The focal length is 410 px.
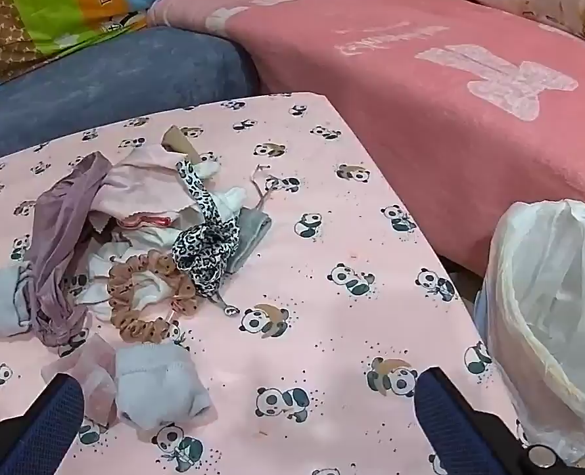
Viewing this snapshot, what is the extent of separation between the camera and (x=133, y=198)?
305 millimetres

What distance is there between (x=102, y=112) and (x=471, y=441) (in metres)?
0.75

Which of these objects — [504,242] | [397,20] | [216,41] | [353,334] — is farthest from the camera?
[216,41]

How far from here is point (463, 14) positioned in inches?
30.90

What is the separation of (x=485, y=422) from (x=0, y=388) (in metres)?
0.33

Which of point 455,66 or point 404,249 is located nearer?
point 404,249

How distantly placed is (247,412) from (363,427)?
0.07m

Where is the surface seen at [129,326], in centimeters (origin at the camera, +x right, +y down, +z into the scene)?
(-12.0, 6.6, 27.8)

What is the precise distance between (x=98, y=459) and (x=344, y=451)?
0.525ft

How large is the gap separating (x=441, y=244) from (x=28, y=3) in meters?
1.02

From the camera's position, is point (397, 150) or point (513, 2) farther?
point (513, 2)

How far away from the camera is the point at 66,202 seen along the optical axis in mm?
302

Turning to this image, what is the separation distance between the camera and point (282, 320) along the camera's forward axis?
0.959ft

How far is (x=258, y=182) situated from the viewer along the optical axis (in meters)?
0.41

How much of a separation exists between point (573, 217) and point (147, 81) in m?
0.73

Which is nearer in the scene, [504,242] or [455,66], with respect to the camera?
[504,242]

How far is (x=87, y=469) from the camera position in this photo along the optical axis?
20.7cm

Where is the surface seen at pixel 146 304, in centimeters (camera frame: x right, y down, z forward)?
(-11.3, 5.2, 29.6)

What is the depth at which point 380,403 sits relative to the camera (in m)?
0.24

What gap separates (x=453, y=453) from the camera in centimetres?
8.5

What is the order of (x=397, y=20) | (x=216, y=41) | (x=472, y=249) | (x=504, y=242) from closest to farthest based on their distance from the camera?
(x=504, y=242)
(x=472, y=249)
(x=397, y=20)
(x=216, y=41)

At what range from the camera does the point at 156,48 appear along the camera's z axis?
809 millimetres

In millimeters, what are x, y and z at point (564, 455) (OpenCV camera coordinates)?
(234, 175, 245)
